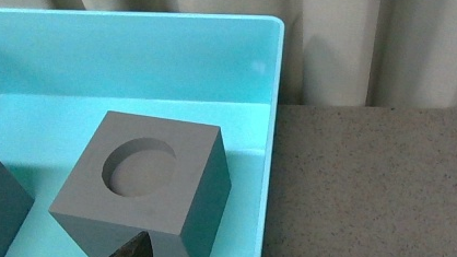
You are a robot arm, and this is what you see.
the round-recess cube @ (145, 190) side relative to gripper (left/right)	left
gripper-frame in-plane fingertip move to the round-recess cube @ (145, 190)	4 inches to the left, then 4 inches down
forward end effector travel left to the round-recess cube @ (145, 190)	7 inches
